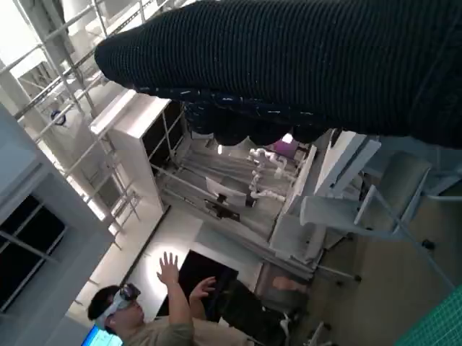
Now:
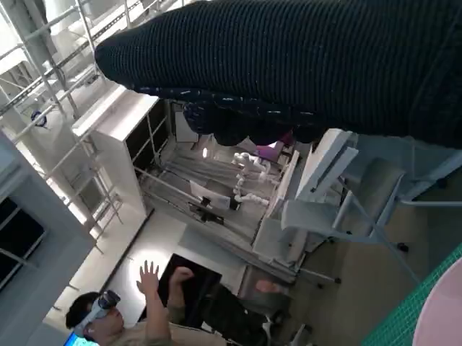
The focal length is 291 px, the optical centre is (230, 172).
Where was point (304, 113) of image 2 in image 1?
on the gripper
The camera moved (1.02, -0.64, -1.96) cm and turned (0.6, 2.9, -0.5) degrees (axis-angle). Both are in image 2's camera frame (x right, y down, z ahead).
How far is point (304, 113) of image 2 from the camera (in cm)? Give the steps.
In image 1: it moves with the camera, so can't triangulate
Depth by eye ~ 7.0 cm
